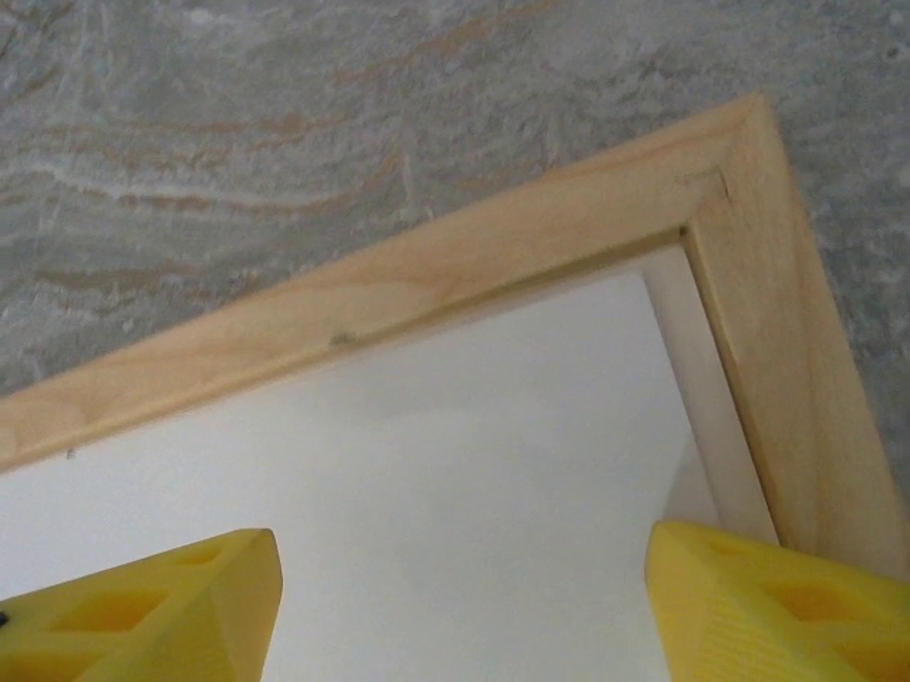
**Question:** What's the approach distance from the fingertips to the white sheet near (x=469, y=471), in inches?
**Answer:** ~1.0 inches.

